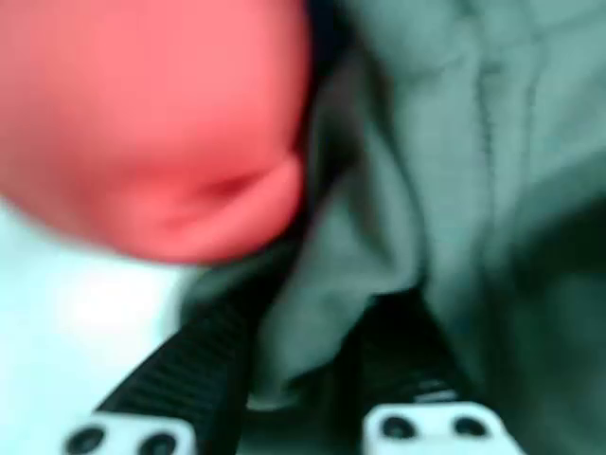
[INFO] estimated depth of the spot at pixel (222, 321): 10.5 centimetres.
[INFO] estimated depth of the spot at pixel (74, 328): 12.6 centimetres.
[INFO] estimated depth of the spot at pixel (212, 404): 8.3 centimetres.
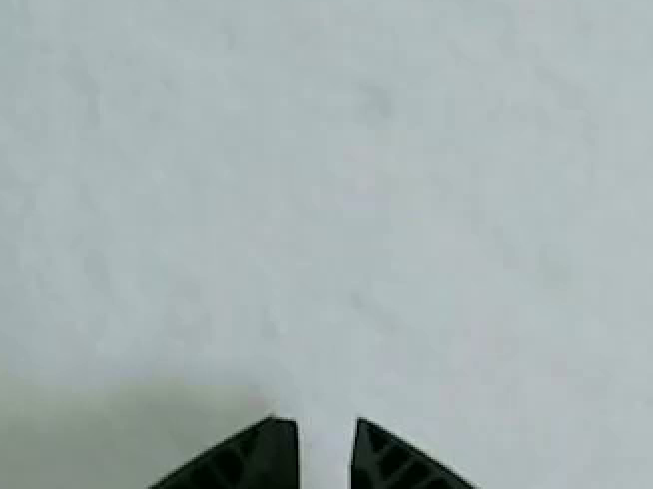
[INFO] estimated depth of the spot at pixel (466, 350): 14.1 centimetres.
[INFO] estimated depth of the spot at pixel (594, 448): 13.8 centimetres.
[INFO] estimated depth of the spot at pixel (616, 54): 14.8 centimetres.
